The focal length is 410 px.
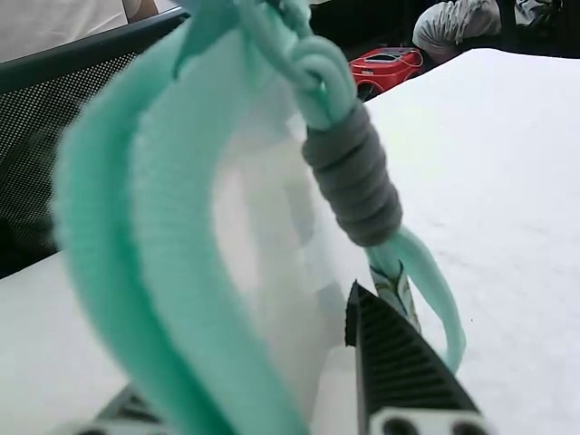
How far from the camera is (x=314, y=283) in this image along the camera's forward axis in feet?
0.753

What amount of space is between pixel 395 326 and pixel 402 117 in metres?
0.407

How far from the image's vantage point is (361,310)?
0.098 meters

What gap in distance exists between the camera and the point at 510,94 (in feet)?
1.421

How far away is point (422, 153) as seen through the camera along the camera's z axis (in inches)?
15.46

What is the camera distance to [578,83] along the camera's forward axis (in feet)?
1.355

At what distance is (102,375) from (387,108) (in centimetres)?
39.8

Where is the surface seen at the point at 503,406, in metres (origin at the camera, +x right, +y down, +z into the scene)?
(0.105, 0.092, 0.203)

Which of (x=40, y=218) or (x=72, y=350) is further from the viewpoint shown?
(x=40, y=218)

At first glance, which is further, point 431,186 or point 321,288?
point 431,186

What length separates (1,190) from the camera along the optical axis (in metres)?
0.540

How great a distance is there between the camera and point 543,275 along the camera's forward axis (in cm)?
25.5

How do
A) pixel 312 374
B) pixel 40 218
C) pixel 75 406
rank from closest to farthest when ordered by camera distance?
pixel 312 374 → pixel 75 406 → pixel 40 218

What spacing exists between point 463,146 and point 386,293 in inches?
12.45

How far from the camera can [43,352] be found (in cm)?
33.0

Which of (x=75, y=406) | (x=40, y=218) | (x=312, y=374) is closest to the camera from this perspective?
(x=312, y=374)

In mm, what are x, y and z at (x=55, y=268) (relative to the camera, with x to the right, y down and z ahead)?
(-241, 50, 422)

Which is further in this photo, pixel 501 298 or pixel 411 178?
pixel 411 178

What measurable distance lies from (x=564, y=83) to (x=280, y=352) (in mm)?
413

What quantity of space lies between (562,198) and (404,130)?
0.176 m

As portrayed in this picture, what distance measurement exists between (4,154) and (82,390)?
1.203 ft

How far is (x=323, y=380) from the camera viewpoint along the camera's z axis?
0.184m

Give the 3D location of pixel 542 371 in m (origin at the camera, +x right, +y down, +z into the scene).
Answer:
(0.129, 0.078, 0.210)
